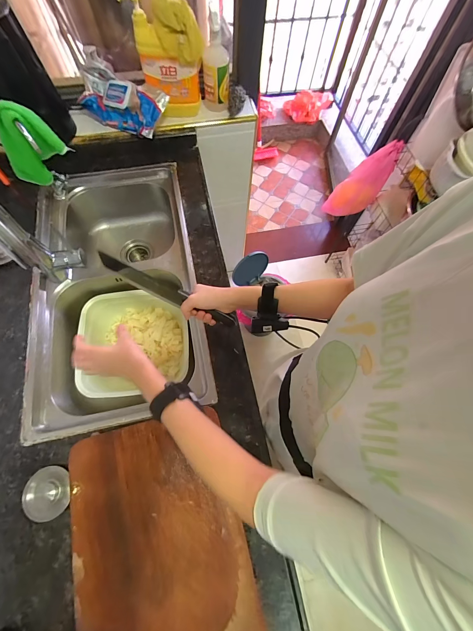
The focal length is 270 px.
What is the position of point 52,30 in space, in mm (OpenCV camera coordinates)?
(-1031, -1595, 1514)

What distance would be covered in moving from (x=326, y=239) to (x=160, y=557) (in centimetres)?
183.6

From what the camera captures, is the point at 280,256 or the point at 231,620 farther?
the point at 280,256

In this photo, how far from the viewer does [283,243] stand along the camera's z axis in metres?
1.829

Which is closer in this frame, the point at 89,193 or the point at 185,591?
the point at 185,591

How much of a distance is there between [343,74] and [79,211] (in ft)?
7.240

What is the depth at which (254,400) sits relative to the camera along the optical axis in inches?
22.54

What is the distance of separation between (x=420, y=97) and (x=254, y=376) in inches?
53.77

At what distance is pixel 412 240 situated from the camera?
0.956ft

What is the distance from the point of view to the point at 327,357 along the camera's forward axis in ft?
0.992

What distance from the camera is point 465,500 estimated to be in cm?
14.9

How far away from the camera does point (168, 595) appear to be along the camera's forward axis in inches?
16.54

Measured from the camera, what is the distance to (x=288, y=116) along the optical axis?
2.078 m

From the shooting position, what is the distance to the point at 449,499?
154 mm

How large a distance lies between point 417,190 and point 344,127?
1.392 metres

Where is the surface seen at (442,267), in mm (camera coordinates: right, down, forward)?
(168, -39, 220)

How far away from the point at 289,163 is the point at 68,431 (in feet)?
7.258

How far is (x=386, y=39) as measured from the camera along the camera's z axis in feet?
5.624

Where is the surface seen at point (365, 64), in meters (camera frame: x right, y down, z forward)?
(0.846, -1.649, 1.776)

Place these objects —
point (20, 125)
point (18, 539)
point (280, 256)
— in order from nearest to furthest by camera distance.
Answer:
1. point (18, 539)
2. point (20, 125)
3. point (280, 256)

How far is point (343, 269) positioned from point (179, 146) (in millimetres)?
1108

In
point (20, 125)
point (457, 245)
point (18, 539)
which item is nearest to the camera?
point (457, 245)

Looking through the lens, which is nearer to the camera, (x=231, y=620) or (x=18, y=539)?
(x=231, y=620)
